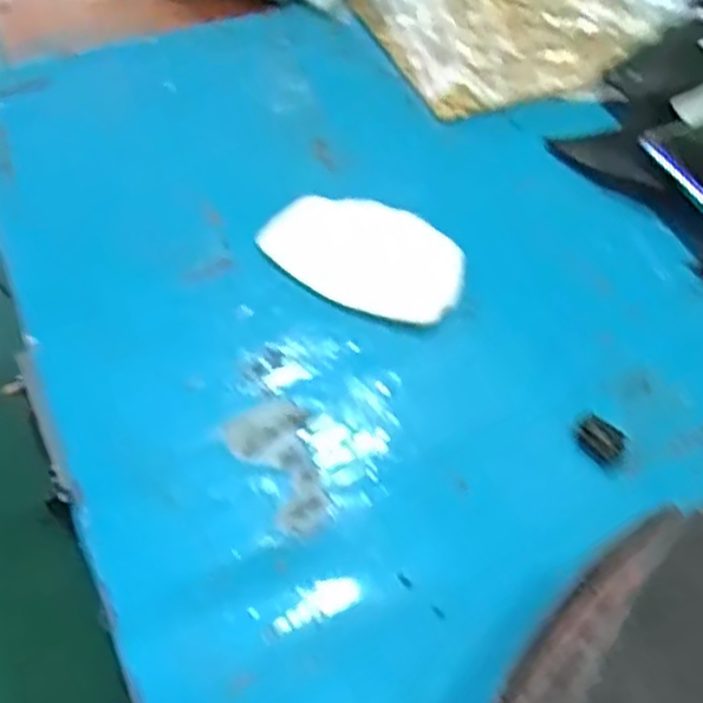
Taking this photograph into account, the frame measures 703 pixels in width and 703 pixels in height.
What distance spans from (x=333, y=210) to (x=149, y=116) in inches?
5.39

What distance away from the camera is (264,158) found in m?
0.452

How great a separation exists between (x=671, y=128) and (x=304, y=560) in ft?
1.019

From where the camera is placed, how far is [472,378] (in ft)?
1.255

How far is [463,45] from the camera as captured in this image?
1.730 feet

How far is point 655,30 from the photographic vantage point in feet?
1.777

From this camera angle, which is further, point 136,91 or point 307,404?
point 136,91

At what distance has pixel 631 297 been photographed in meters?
0.420

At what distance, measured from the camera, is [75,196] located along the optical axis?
46.0 cm

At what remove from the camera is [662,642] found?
0.225m

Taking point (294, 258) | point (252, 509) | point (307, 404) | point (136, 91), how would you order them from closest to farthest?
point (252, 509) < point (307, 404) < point (294, 258) < point (136, 91)

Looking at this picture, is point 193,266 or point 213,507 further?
point 193,266

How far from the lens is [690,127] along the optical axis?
46.5 centimetres

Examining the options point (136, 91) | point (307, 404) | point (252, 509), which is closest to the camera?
point (252, 509)

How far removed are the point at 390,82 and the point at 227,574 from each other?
33.5 centimetres

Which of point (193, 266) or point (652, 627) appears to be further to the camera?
point (193, 266)

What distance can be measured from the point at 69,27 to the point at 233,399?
0.380 metres

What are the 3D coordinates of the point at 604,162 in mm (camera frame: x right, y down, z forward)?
(142, -106, 472)

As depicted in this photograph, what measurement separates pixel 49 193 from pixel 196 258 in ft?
0.344

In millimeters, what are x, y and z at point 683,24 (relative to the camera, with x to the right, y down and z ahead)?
(210, -207, 531)

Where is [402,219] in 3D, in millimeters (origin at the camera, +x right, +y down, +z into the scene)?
(26, -68, 435)

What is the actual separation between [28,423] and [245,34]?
3.411ft

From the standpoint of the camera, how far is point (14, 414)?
1.423 metres
